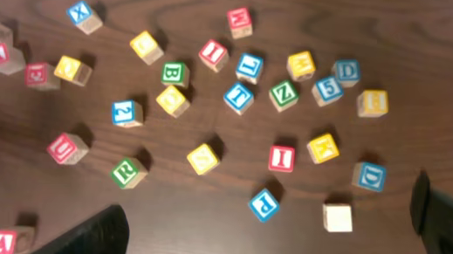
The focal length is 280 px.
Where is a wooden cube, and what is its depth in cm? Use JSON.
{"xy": [173, 102], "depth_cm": 38.4}
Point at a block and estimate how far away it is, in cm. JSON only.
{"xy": [68, 149], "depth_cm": 37.2}
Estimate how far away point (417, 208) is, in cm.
9.2
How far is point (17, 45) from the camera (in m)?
0.435
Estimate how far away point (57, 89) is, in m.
0.419
